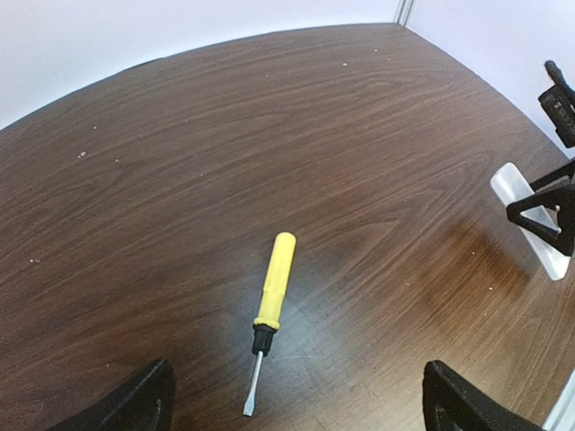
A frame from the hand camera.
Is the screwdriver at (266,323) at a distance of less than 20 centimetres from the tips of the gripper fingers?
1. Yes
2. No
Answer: 1. Yes
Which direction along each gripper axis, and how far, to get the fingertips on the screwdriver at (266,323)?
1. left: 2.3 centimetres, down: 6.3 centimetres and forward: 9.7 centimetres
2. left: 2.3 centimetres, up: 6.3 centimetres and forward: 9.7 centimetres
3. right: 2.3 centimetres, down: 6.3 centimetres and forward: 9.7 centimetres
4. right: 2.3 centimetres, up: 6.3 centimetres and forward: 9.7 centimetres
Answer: 1. left: 2.3 centimetres, down: 6.3 centimetres and forward: 9.7 centimetres
